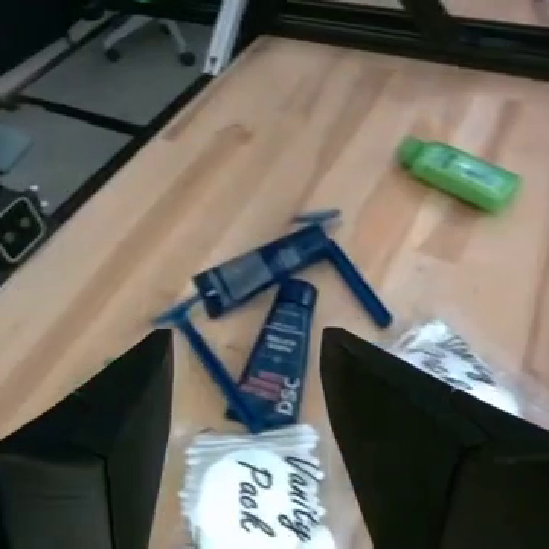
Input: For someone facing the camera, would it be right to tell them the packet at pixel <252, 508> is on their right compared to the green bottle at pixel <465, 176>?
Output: yes
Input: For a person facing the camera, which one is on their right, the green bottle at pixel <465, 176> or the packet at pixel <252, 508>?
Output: the packet
